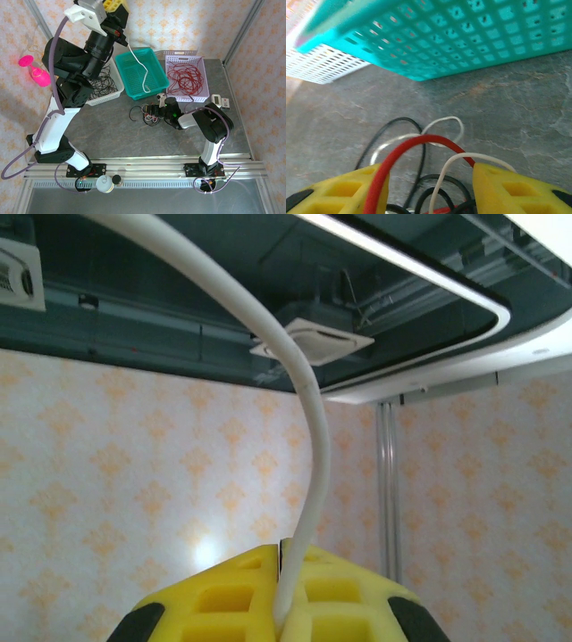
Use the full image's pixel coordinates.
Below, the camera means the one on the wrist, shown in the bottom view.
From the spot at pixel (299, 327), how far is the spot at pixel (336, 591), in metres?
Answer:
roughly 3.154 m
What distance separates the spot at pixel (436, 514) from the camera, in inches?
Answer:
The spot at pixel (436, 514) sits about 30.6 in away.
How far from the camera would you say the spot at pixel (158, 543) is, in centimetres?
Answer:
Approximately 58.5 cm.
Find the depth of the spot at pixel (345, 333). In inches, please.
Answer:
Estimated at 127.6 in.
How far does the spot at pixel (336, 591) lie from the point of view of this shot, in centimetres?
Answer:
Depth: 7.1 cm.
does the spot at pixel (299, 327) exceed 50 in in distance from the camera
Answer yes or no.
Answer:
yes
